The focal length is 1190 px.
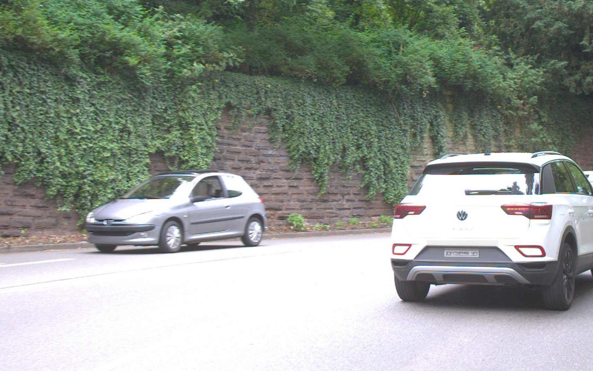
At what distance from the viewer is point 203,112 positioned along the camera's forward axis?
26446 mm

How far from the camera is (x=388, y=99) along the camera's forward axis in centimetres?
3164

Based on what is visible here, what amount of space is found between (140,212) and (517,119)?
728 inches

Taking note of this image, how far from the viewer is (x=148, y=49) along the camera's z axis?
24913mm

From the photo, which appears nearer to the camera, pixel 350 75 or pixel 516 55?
pixel 350 75

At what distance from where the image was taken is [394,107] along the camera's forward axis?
104 ft

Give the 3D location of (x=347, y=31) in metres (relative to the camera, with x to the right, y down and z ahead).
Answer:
(1.40, -4.18, 32.33)

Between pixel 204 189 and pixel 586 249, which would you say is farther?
pixel 204 189

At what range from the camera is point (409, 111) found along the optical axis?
32184mm

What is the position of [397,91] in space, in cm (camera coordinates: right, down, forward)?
(274, -252, 3207)

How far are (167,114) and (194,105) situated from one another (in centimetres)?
76

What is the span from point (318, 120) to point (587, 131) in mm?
13395

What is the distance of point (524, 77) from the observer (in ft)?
118

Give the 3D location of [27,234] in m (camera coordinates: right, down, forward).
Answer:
(-5.13, 0.93, 22.59)

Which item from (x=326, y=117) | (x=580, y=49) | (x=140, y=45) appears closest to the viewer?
(x=140, y=45)

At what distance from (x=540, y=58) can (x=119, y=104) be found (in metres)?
16.9

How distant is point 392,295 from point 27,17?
13066 mm

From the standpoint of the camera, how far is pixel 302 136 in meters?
29.0

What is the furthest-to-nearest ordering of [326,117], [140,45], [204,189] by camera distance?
1. [326,117]
2. [140,45]
3. [204,189]

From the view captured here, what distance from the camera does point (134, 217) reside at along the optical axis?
2047cm

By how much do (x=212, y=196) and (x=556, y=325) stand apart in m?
10.8

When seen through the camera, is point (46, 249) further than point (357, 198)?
No

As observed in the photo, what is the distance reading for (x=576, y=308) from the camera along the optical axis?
1220cm
